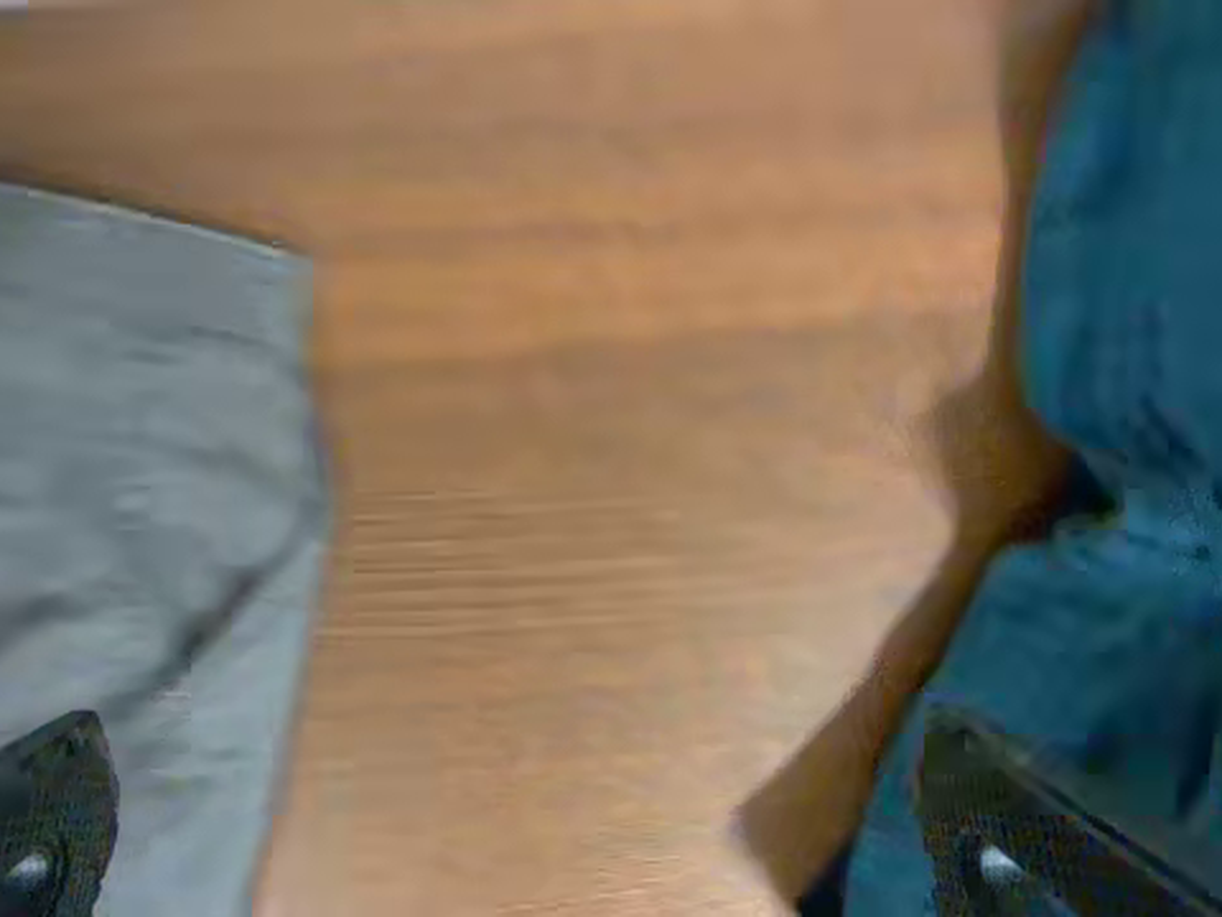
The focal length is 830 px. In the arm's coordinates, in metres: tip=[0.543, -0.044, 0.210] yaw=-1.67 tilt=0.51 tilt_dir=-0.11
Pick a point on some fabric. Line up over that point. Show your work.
Fabric: pixel (1141, 640)
Going straight down, the gripper lands at: (511, 580)
Offset right in the image ≈ 0.236 m
Offset up in the image ≈ -0.020 m
Image right, in the arm's axes = (cos(yaw), sin(yaw)) = (cos(-1.67), sin(-1.67)) = (-0.099, -0.995)
Image up, in the arm's axes = (-sin(yaw), cos(yaw)) = (0.995, -0.099)
Move = offset right · image right + offset up · image up = 0.236 · (-0.099, -0.995) + (-0.020) · (0.995, -0.099) = (-0.043, -0.233) m
Target = tip + move = (0.543, -0.044) + (-0.043, -0.233) = (0.500, -0.277) m
Distance to move = √((-0.043)² + (-0.233)²) = 0.237 m
Lined up before moving (within 0.02 m)? 0.237 ≥ 0.02, so no
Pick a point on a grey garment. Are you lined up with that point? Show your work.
Grey garment: pixel (16, 482)
Going straight down, the gripper lands at: (511, 580)
Offset right in the image ≈ -0.174 m
Offset up in the image ≈ 0.034 m
Image right, in the arm's axes = (cos(yaw), sin(yaw)) = (cos(-1.67), sin(-1.67)) = (-0.099, -0.995)
Image up, in the arm's axes = (-sin(yaw), cos(yaw)) = (0.995, -0.099)
Move = offset right · image right + offset up · image up = -0.174 · (-0.099, -0.995) + 0.034 · (0.995, -0.099) = (0.051, 0.170) m
Target = tip + move = (0.543, -0.044) + (0.051, 0.170) = (0.594, 0.126) m
Distance to move = √(0.051² + 0.170²) = 0.177 m
Lined up (within 0.02 m)? 0.177 ≥ 0.02, so no
